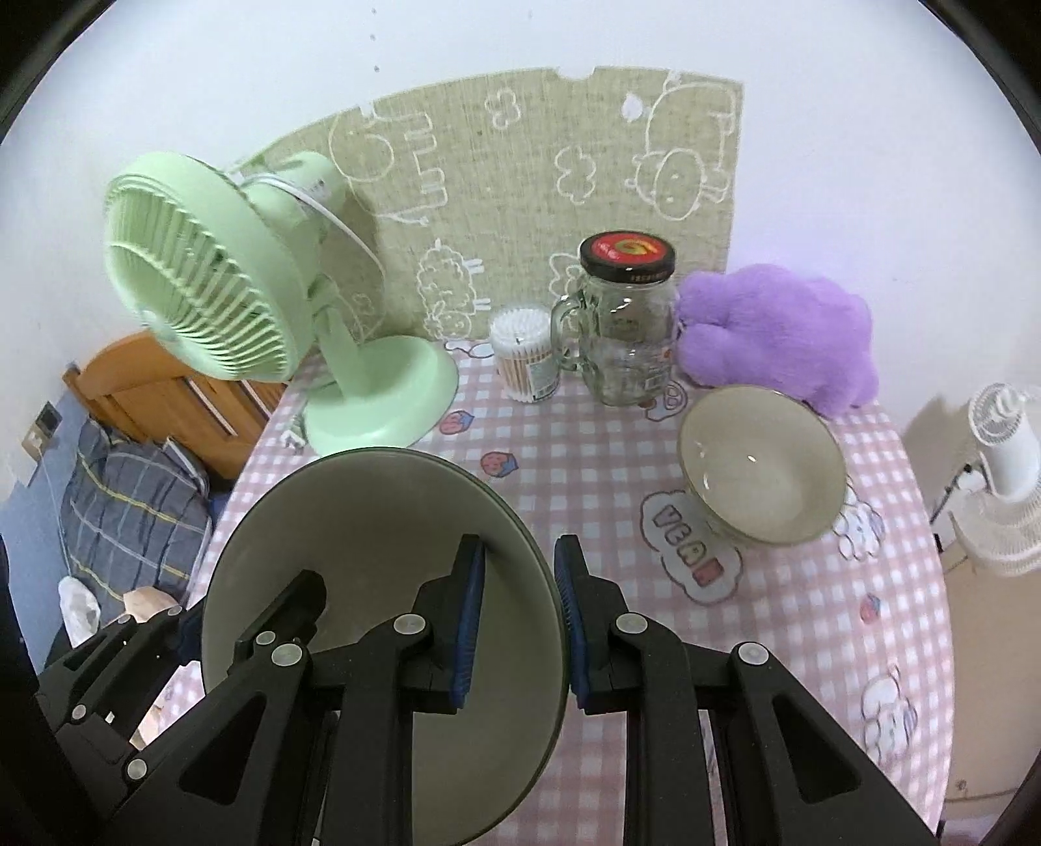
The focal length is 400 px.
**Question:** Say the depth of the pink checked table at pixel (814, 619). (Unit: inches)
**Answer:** 8

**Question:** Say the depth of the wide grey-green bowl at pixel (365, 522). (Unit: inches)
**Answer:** 6

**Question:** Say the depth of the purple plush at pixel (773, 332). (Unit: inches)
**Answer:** 11

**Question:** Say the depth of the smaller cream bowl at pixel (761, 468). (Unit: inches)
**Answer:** 10

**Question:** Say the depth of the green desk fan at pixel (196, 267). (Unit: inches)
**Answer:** 6

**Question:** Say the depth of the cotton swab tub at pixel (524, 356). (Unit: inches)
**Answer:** 13

